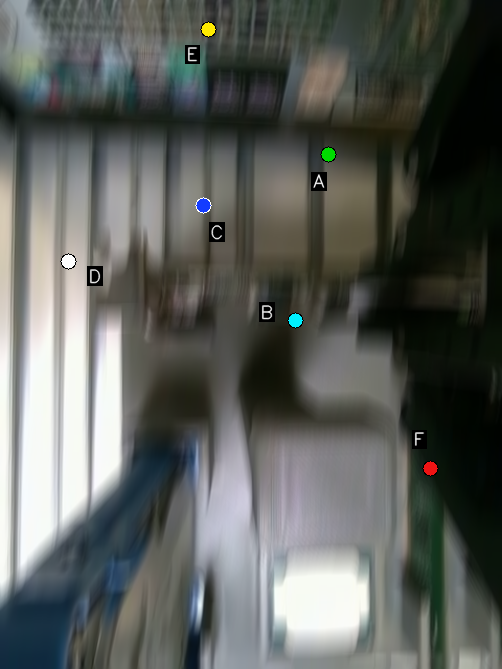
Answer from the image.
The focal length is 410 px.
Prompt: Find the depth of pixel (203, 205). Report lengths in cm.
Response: approx. 22.7cm

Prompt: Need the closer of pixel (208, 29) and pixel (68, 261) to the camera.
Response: pixel (208, 29)

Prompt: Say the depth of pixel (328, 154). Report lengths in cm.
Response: approx. 23.0cm

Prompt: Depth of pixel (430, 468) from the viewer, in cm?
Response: approx. 9.2cm

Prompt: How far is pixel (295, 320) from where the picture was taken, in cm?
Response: approx. 22.1cm

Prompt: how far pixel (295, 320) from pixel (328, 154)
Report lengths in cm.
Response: approx. 9.6cm

